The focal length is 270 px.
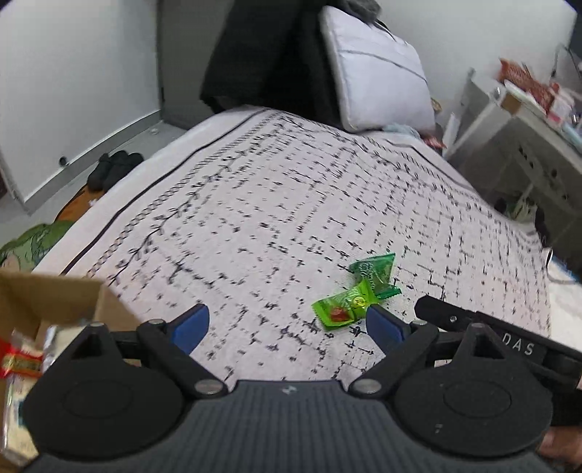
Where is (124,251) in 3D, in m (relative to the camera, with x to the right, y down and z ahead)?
(-0.195, 0.009, 0.279)

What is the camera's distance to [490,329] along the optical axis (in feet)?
0.256

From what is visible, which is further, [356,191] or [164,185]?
[356,191]

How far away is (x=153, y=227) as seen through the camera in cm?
30.3

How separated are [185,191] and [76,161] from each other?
1.087 m

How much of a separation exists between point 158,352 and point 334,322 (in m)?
0.201

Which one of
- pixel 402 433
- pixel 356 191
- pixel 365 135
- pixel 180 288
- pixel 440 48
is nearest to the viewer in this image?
pixel 402 433

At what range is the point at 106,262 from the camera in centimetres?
26.8

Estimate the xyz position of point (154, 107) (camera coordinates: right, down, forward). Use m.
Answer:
(-0.764, -0.774, 1.263)

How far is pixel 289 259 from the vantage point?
0.301 metres

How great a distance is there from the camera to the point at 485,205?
1.343 ft

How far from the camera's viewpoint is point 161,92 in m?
1.233

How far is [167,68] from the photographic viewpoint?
3.617 feet

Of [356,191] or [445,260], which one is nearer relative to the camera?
[445,260]

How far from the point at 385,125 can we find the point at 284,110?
0.694 feet

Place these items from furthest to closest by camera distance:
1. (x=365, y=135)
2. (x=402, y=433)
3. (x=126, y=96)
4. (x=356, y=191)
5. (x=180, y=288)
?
(x=126, y=96), (x=365, y=135), (x=356, y=191), (x=180, y=288), (x=402, y=433)

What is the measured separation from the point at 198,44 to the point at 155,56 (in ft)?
1.035

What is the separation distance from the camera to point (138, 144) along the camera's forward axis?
1.185 m

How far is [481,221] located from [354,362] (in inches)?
13.62

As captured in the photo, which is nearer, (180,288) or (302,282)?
(180,288)

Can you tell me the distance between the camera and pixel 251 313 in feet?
0.841

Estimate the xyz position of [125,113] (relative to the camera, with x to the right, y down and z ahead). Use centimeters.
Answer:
(-84.8, -67.6, 109.9)

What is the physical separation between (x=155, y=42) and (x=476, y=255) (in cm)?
158.7
